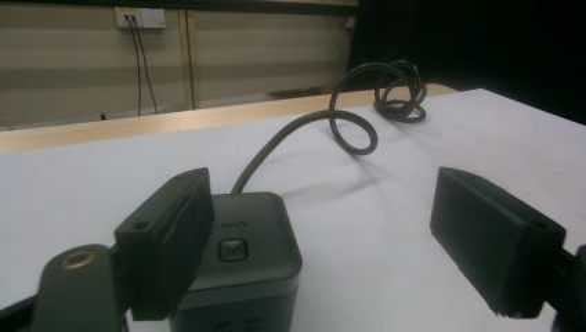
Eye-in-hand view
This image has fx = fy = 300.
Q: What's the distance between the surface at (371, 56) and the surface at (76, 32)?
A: Roughly 124.9 cm.
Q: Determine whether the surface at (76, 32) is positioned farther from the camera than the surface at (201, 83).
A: Nope.
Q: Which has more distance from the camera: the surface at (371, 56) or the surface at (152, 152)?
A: The surface at (371, 56).
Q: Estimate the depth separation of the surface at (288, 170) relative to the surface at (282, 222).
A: Roughly 14.2 cm.
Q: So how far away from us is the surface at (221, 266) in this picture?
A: Roughly 12.7 cm.
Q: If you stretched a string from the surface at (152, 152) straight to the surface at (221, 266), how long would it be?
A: Roughly 21.3 cm.
